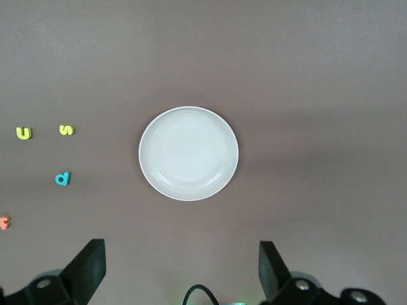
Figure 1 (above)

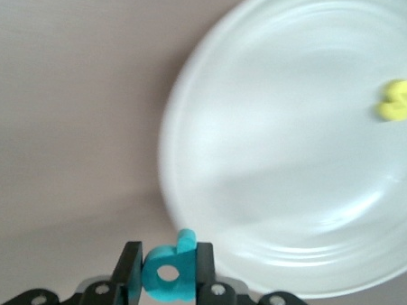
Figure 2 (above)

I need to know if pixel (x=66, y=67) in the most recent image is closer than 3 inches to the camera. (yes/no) No
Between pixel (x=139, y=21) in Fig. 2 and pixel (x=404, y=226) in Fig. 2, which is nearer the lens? Pixel (x=139, y=21) in Fig. 2
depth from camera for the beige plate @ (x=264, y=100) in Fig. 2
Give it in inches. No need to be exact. Around 8 inches
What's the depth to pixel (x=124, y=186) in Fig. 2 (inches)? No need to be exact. Around 9 inches
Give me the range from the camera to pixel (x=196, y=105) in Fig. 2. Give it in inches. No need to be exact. Around 8 inches
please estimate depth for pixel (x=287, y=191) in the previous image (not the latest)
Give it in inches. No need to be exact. Around 23 inches
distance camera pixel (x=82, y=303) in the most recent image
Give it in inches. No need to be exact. Around 4 inches
